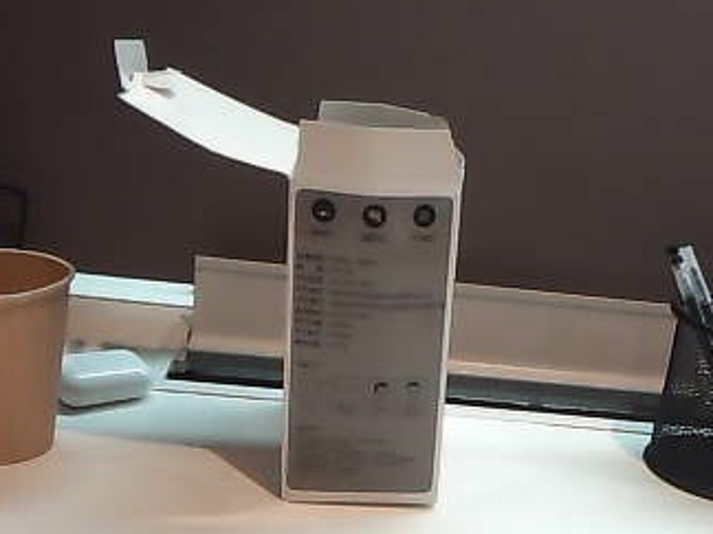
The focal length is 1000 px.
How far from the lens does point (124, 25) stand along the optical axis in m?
0.705

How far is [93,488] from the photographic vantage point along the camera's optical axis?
19.64 inches

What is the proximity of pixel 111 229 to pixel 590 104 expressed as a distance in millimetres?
354

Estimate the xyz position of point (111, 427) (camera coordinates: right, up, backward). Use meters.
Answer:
(-0.136, -0.090, -0.566)

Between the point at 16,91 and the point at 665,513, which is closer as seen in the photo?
the point at 665,513

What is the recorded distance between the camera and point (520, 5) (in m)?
0.685

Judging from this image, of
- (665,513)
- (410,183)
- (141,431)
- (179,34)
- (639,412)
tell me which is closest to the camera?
(410,183)

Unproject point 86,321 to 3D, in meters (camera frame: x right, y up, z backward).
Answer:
(-0.185, -0.039, -0.712)

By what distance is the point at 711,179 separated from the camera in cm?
71.0

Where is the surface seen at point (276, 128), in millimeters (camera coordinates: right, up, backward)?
(-42, 73, -550)

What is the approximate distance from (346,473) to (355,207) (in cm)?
13.8

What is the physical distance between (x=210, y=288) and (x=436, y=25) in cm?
24.1

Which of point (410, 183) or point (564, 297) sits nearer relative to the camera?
point (410, 183)

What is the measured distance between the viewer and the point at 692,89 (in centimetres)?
69.3

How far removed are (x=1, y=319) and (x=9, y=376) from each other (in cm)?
3.2

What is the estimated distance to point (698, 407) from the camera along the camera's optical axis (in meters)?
0.553

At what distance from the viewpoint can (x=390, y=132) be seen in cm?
44.6

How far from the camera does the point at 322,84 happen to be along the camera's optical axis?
70.8 centimetres

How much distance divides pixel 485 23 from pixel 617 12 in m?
0.089

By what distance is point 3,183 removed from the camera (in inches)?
29.20

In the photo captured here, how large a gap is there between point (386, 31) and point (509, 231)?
0.163 m

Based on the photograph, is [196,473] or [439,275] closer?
[439,275]

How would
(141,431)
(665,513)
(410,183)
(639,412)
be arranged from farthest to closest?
1. (639,412)
2. (141,431)
3. (665,513)
4. (410,183)
